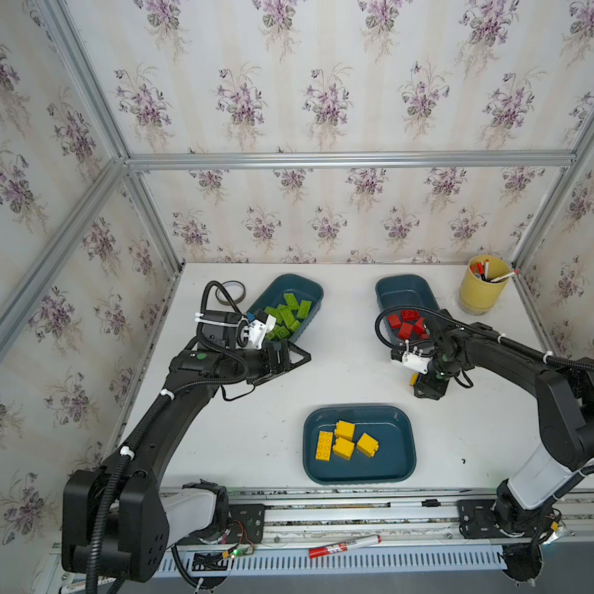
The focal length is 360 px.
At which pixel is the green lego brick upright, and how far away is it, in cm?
(302, 311), 109.5 cm
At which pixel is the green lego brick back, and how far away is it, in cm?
(290, 298), 112.2 cm
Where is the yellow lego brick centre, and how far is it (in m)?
(344, 428), 0.851 m
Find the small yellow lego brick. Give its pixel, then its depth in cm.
(343, 448), 82.2 cm
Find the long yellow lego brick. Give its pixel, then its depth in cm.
(324, 440), 84.7 cm
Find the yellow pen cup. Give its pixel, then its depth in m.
(476, 294), 1.025 m
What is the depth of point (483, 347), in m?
0.628
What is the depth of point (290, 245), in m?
1.221
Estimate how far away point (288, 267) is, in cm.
125.6
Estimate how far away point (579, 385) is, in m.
0.525
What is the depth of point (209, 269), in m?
1.241
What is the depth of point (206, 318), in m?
0.646
